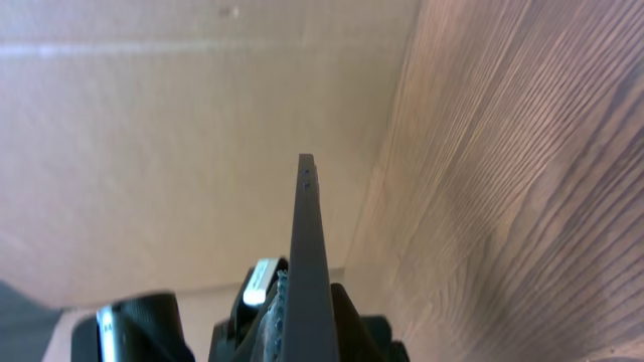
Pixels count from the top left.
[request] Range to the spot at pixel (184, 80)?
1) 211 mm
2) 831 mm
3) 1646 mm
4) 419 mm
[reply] 4
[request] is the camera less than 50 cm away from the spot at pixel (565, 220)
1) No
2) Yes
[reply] 2
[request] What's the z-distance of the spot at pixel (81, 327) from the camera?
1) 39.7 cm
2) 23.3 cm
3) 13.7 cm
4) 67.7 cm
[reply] 2
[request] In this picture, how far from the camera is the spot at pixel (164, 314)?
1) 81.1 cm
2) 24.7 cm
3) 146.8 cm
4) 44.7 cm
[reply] 2
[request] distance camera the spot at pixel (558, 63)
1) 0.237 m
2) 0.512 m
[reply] 1
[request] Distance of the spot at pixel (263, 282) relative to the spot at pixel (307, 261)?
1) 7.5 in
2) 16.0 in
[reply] 1
